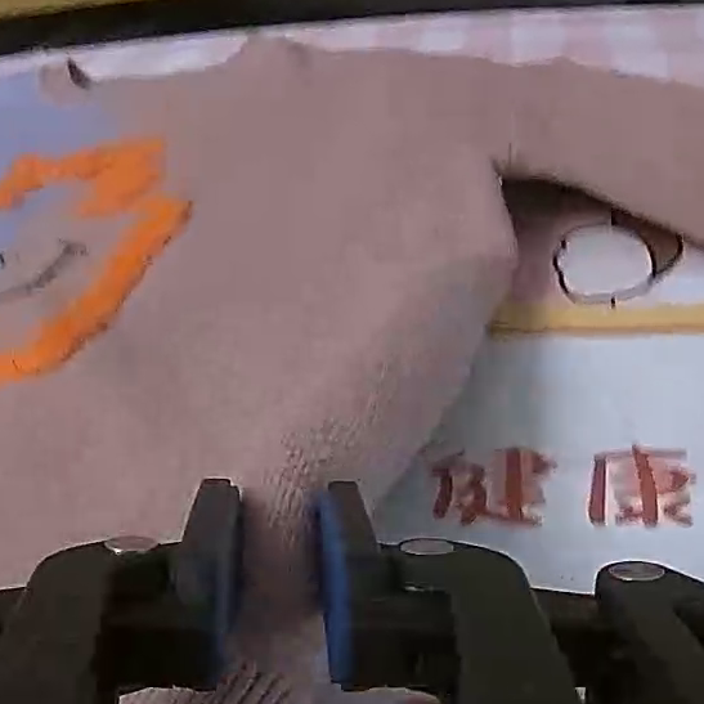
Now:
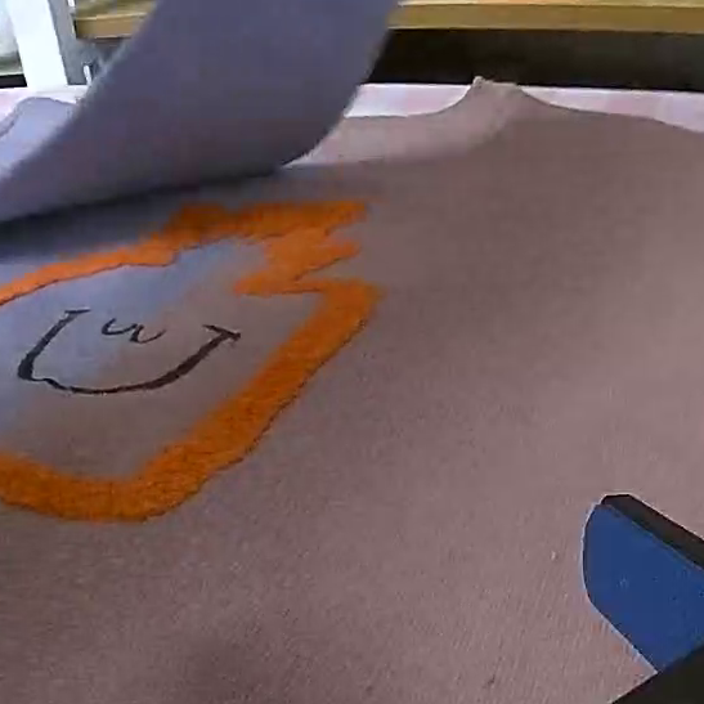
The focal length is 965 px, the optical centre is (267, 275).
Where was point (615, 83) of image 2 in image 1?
[386, 16]
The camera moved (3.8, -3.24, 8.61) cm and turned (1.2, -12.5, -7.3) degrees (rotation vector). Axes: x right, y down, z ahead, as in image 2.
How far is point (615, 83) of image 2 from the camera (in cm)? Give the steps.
Match in image 1: (386, 16)
Lens distortion: too large to triangulate
Estimated depth ≈ 49.2 cm
